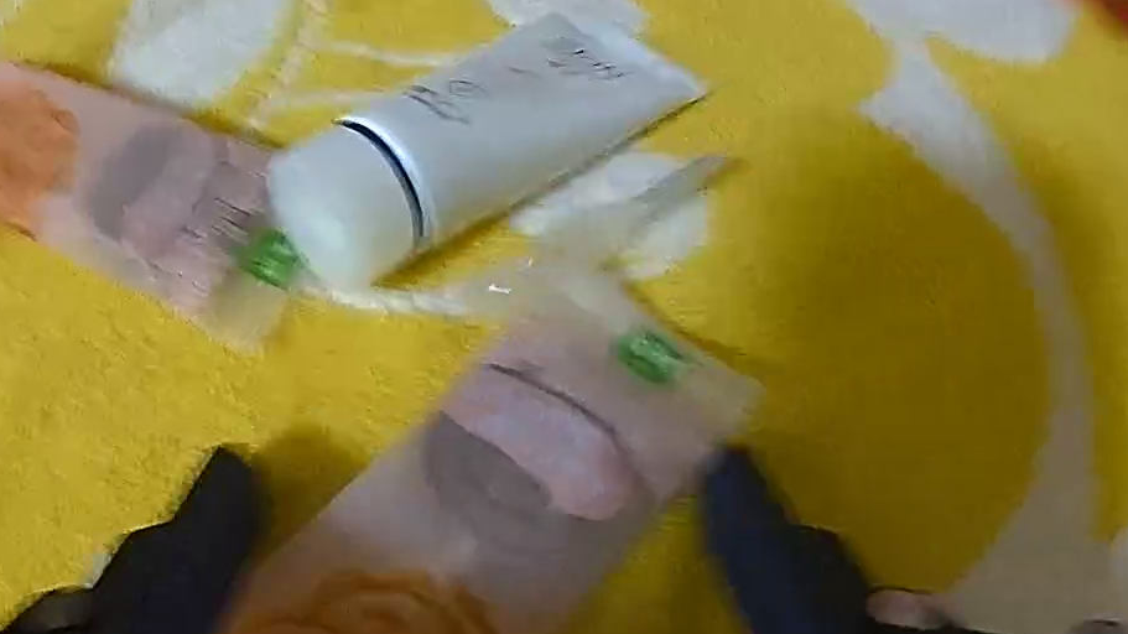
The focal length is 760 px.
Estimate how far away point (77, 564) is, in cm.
10.9
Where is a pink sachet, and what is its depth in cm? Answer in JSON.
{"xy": [419, 609], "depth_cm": 10.0}
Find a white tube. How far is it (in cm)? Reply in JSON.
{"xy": [482, 140], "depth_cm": 13.8}
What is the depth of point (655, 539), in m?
0.113
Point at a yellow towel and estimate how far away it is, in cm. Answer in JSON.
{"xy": [841, 251], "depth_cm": 14.6}
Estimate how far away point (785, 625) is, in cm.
7.6
